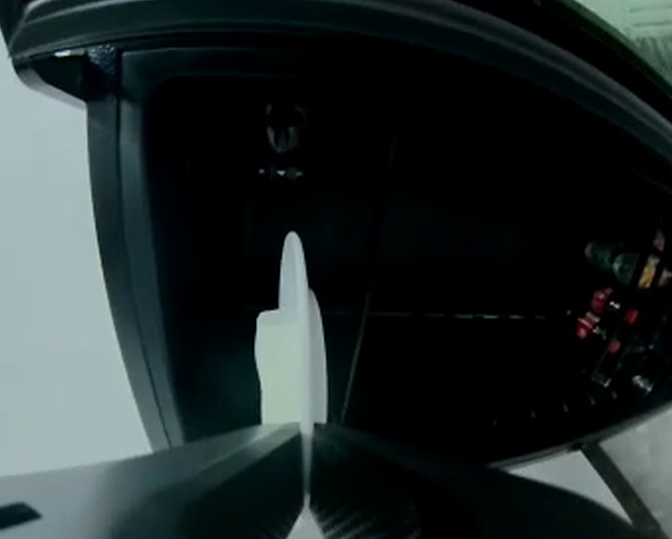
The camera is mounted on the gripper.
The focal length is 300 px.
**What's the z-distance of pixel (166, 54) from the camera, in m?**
0.113 meters.

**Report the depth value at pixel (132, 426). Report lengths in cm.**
62.5 centimeters.

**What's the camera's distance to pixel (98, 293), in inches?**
24.9 inches.

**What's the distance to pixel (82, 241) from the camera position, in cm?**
58.0 centimeters.

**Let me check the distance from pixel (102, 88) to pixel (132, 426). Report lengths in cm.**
82.7 centimeters.

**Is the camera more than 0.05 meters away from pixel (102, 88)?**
Yes.

